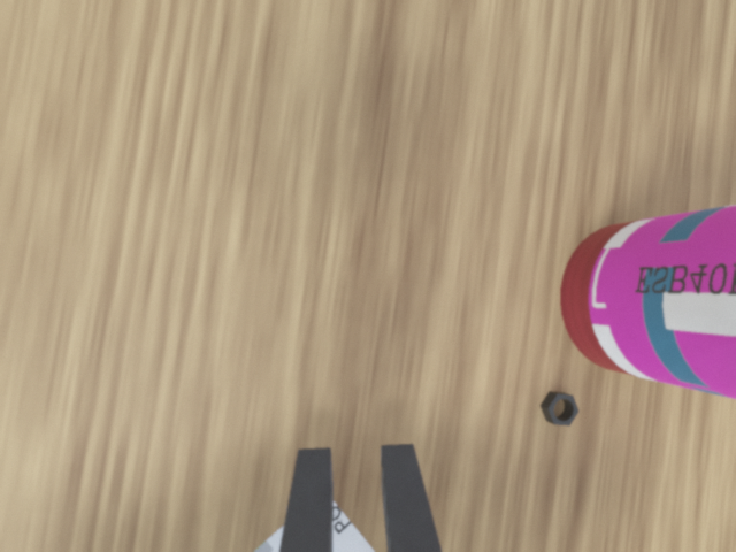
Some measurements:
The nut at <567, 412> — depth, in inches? 6.8
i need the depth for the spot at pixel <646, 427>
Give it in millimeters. 183
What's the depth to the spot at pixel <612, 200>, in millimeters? 181
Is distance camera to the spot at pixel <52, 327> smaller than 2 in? No
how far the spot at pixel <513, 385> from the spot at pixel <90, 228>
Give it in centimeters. 13.1
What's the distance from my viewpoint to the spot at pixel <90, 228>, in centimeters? 14.3
